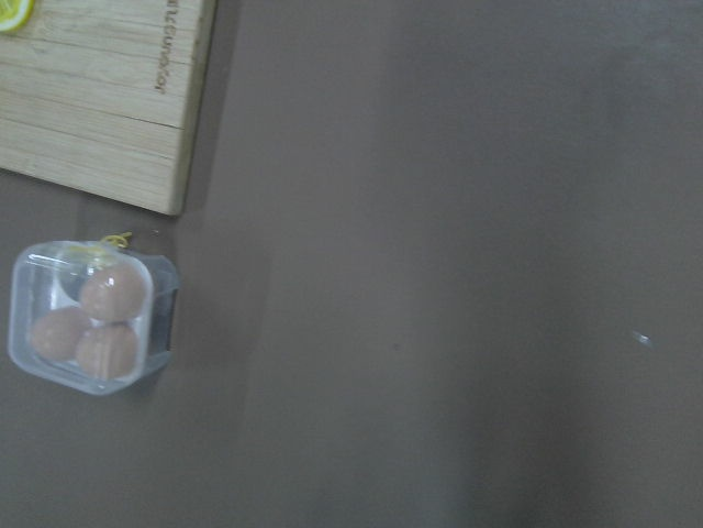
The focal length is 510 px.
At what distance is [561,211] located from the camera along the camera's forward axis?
296mm

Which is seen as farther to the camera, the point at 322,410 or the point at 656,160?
the point at 322,410

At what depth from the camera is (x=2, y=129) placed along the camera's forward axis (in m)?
0.428

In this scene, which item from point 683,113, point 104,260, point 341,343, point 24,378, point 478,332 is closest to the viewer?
point 683,113

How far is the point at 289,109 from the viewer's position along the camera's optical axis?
1.149 feet

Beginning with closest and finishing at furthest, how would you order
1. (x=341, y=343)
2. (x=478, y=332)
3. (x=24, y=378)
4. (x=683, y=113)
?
(x=683, y=113), (x=478, y=332), (x=341, y=343), (x=24, y=378)

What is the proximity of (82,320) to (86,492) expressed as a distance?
7.05 inches

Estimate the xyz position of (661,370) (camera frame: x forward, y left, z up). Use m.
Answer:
(0.286, -0.174, -0.061)

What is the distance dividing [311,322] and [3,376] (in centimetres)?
33.3

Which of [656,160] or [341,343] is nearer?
[656,160]

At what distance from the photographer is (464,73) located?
0.307 m

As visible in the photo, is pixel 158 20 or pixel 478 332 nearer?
pixel 478 332

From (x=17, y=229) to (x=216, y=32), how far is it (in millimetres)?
262

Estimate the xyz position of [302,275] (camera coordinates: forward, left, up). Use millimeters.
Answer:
(359, 36, -9)

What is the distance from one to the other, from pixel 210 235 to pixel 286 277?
7.0 centimetres

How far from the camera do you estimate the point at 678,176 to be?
27.3cm

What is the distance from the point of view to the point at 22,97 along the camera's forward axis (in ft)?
1.364

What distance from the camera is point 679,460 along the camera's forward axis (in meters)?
0.287

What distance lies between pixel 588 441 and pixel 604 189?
149mm

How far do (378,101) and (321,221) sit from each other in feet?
0.287

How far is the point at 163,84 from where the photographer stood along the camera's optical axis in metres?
0.364

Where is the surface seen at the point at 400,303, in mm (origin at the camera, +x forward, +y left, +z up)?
(336, -31, -27)

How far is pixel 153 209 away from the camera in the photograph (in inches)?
14.95
